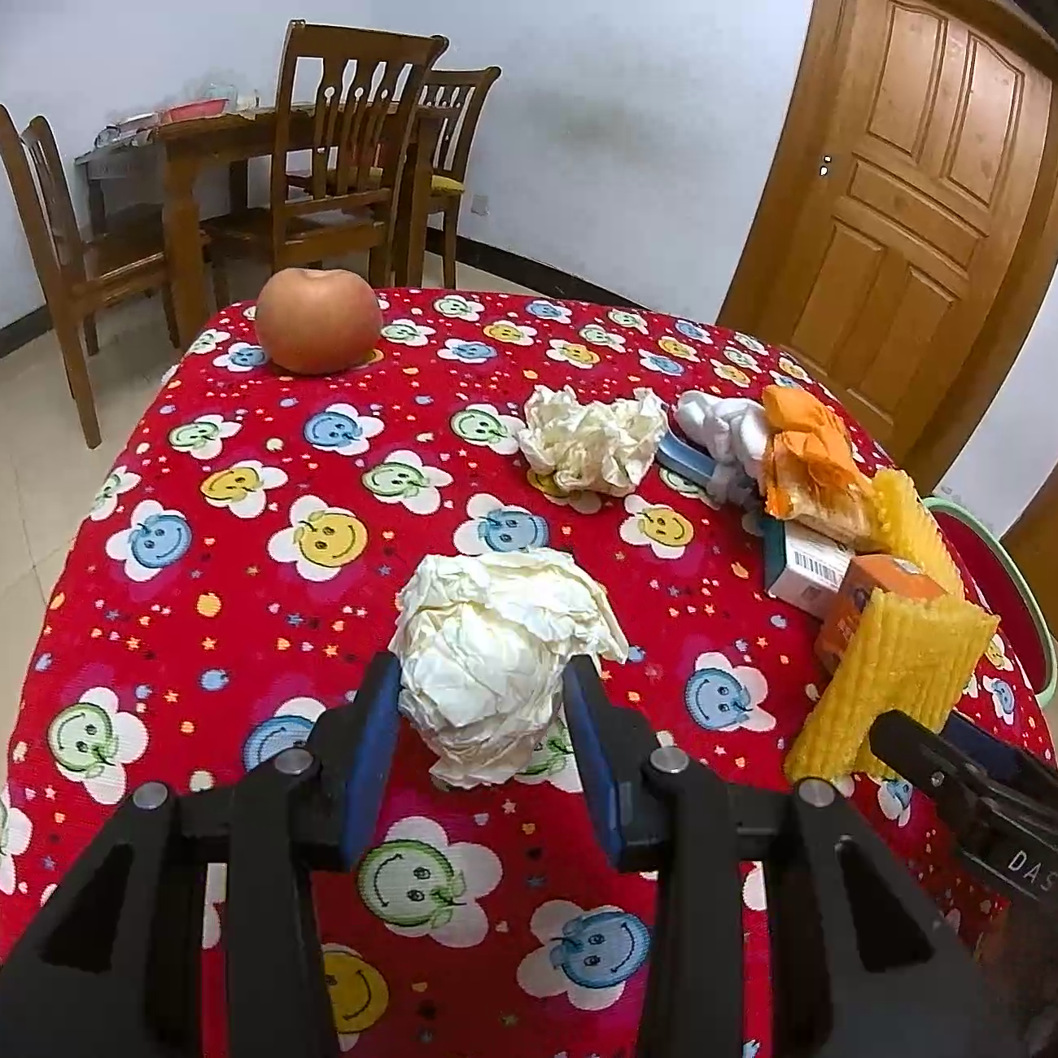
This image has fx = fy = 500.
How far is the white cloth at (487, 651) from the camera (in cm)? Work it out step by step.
Actual size ≈ 4.6 cm
Edge pixels: (410, 580), (554, 714)
Apparent size = √((554 − 410)² + (714 − 580)²) = 197 px
Distance = focal length × actual size / apparent size = 500 × 4.6 / 197 = 11.7 cm
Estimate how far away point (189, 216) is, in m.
0.74
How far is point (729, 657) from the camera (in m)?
0.18
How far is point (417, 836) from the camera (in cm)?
12.1
